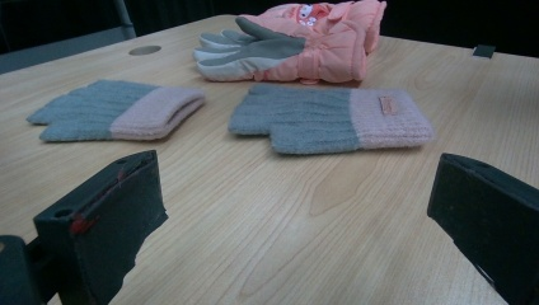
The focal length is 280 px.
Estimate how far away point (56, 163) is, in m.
0.214
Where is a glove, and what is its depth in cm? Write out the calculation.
Pixel: (117, 109)
Edges: (37, 111), (197, 108)
Apparent size = √((197 - 37)² + (111 - 108)²) = 160 px
True size ≈ 15.9 cm
Distance from the camera = focal length · true size / apparent size = 280 · 15.9 / 160 = 27.8 cm
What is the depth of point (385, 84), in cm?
29.8
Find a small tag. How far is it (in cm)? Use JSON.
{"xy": [389, 108], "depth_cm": 22.5}
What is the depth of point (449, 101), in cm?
26.3
